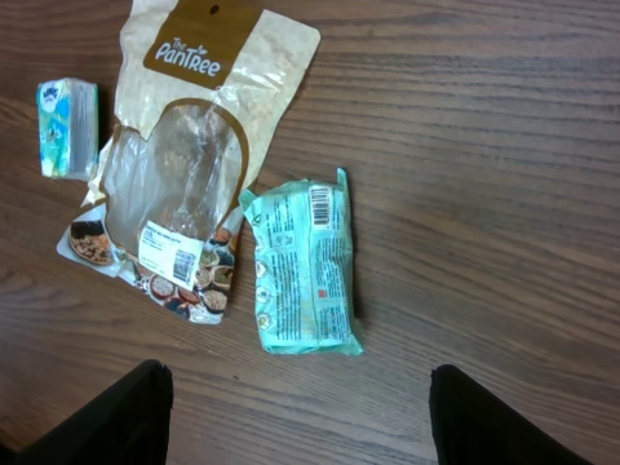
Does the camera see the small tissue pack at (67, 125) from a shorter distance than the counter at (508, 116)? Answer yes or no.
No.
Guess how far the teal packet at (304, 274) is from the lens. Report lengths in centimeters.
Approximately 28.9cm.
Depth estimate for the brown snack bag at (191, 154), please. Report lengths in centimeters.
It's about 29.0cm away.
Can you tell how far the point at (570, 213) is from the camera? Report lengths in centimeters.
Roughly 25.1cm.
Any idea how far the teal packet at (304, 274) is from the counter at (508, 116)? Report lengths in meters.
Best guess: 0.163m.
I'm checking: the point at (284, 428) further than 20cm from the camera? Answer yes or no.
Yes.
